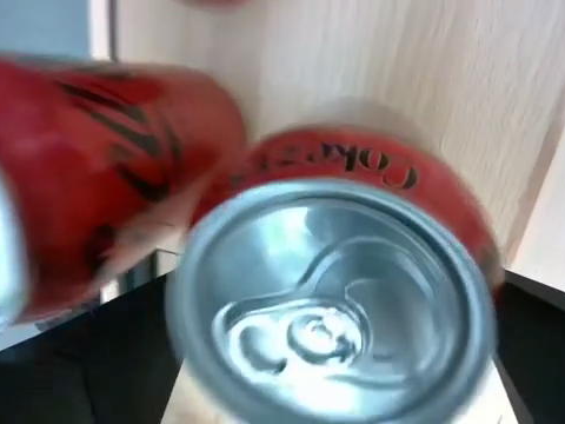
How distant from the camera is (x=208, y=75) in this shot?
0.561ft

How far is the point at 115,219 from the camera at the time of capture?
9.6 centimetres

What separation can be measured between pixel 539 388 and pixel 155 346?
3.31 inches

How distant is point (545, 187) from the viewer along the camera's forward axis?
19.6cm

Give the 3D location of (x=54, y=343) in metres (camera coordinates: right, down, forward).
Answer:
(-0.038, 0.022, 0.065)

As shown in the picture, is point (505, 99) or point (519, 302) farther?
point (505, 99)

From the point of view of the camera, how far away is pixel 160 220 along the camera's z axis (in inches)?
4.53

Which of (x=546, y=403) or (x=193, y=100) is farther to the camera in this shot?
(x=193, y=100)

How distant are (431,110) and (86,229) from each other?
13.5cm

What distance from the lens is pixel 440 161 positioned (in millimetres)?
162

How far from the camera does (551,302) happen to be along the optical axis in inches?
3.02

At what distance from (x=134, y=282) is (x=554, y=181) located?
259mm

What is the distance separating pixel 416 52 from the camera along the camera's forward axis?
5.95 inches

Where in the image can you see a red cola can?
[332, 293]

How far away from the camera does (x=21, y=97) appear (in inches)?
3.38

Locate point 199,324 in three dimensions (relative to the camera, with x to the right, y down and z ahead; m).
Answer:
(-0.017, 0.024, 0.081)

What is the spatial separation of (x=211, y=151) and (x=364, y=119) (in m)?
0.068

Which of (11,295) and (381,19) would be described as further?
(381,19)
